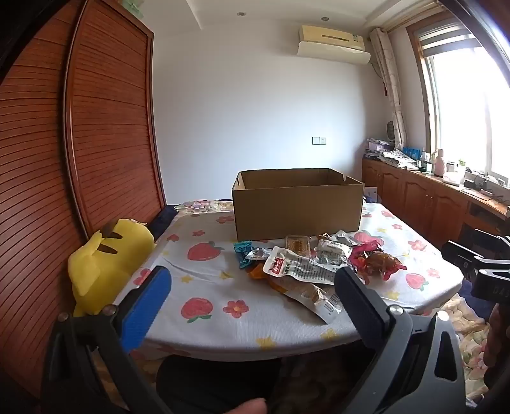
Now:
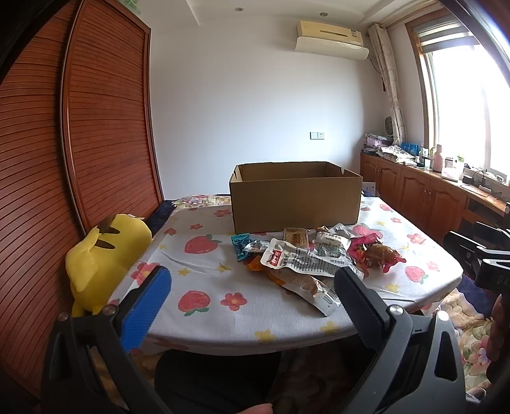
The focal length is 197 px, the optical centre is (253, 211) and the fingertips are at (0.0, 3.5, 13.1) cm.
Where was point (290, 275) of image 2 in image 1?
[292, 283]
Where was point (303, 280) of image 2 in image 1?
[304, 288]
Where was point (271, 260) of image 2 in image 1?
[273, 268]
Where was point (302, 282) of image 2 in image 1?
[304, 290]
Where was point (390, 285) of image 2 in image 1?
[390, 293]
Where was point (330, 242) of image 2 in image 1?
[331, 250]
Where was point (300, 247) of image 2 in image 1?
[302, 255]
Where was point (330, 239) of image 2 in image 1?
[331, 246]
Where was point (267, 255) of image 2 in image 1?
[270, 263]
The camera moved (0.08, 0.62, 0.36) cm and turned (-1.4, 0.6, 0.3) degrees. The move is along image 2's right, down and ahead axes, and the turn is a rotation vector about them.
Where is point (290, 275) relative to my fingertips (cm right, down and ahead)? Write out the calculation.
In image 1: (292, 283)
Lens distortion: small
With the camera's turn undone = (292, 283) rotated by (1.4, -0.6, -0.3) degrees = (290, 277)
Parallax in y = 277 - 275 = 2 px, too small to triangulate
Depth by eye ≈ 28.2 cm
Right of the camera ≈ 5.6 cm
Down from the camera ≈ 9.6 cm
Offset = (right, down, depth) - fingertips = (5.6, 9.6, 28.2) - (0.0, 3.5, 13.1) = (5.6, 6.1, 15.1) cm
Would the fingertips close on that exact spot? no
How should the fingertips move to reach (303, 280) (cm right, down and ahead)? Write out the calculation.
In image 1: (304, 288)
Lens distortion: small
With the camera's turn undone = (304, 288) rotated by (1.4, -0.6, -0.3) degrees = (302, 282)
Parallax in y = 282 - 280 = 2 px, too small to triangulate
Depth by eye ≈ 26.6 cm
Right of the camera ≈ 7.2 cm
Down from the camera ≈ 10.0 cm
Offset = (right, down, depth) - fingertips = (7.2, 10.0, 26.6) - (0.0, 3.5, 13.1) = (7.2, 6.5, 13.5) cm
Would the fingertips close on that exact spot? no
